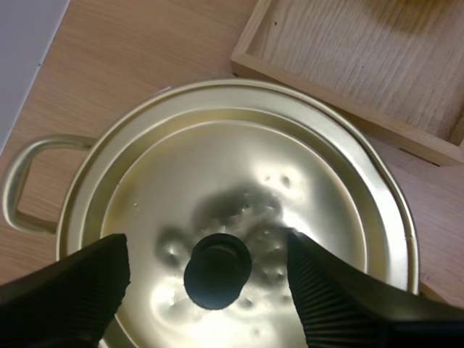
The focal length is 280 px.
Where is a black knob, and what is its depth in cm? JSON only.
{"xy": [216, 270], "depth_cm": 10.5}
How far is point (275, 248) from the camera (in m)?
0.128
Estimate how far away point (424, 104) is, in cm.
18.5
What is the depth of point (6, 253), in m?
0.224
